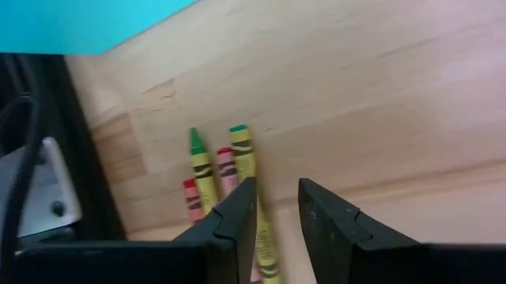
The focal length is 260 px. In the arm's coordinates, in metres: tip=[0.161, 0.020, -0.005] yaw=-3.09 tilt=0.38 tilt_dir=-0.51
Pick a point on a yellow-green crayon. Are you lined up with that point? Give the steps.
Yellow-green crayon: pixel (239, 132)
Spot straight below the gripper: (284, 182)
Error right in the image ≈ -0.021 m
Error up in the image ≈ 0.022 m
Image right, in the arm's axes = (cos(yaw), sin(yaw)) = (cos(-3.09), sin(-3.09)) = (-0.999, -0.052)
Image up, in the arm's axes = (-sin(yaw), cos(yaw)) = (0.052, -0.999)
Move = error right * image right + error up * image up = -0.021 * (-0.999, -0.052) + 0.022 * (0.052, -0.999) = (0.022, -0.021) m
Target = tip + move = (0.161, 0.020) + (0.022, -0.021) = (0.183, -0.001) m
Length of the move = sqrt(0.022^2 + (-0.021)^2) = 0.030 m
Lined up (within 0.02 m)? 0.030 >= 0.02, so no
